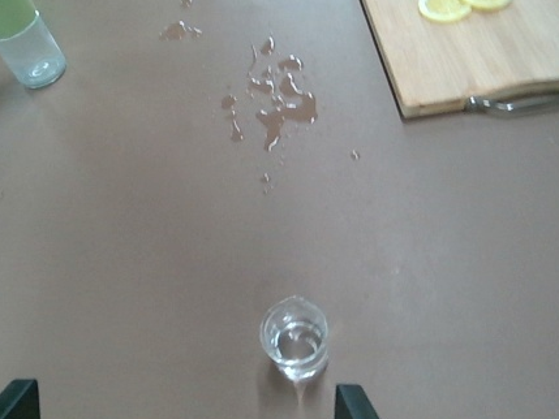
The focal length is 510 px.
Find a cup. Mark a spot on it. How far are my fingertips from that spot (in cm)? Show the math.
Where the fingertips would meet: pixel (191, 393), depth ~ 16.4 cm
Cup: pixel (295, 328), depth ~ 41.9 cm
Forward = object depth - fingertip depth = 41.9 - 16.4 = 25.5 cm
Right of the fingertips ~ 6.9 cm
Down from the fingertips ~ 3.8 cm
Distance = sqrt(forward**2 + right**2 + down**2) = sqrt(25.5**2 + 6.9**2 + 3.8**2) = 26.7 cm
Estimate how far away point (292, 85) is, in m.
0.583
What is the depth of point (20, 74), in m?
0.674
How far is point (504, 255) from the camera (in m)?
0.415
